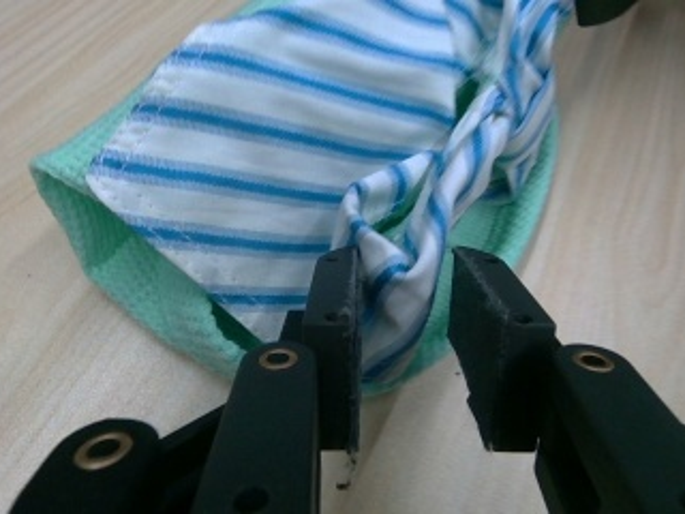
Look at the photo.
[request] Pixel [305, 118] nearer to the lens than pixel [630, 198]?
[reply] Yes.
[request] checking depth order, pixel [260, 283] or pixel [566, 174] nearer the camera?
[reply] Closer: pixel [260, 283]
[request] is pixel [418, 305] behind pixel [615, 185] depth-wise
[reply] No.
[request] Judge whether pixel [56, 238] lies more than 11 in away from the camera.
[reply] No.
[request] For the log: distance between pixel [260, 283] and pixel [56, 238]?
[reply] Estimated: 2.9 in.
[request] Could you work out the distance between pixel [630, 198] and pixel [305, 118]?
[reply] That's roughly 5.1 in.
